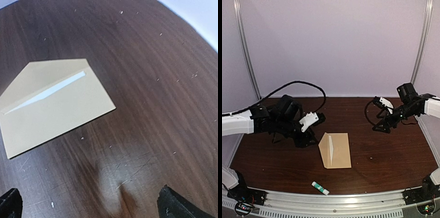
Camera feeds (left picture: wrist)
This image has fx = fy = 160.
- Gripper aimed at the envelope near (61, 117), within 0.03 m?
a) Yes
b) No
- b
- If I wanted my jaws lined up with the letter near (47, 93), how far would I slide sideways?
a) left: 0.08 m
b) right: 0.08 m
- a
- Measured only along the gripper's pointing direction, how far away from the fingertips is the envelope near (61, 117)?
a) 0.59 m
b) 0.34 m
c) 0.20 m
d) 1.01 m
- c
- Determine the axial distance between the fingertips and the letter near (47, 93).
a) 0.99 m
b) 0.24 m
c) 0.49 m
d) 2.02 m
- b
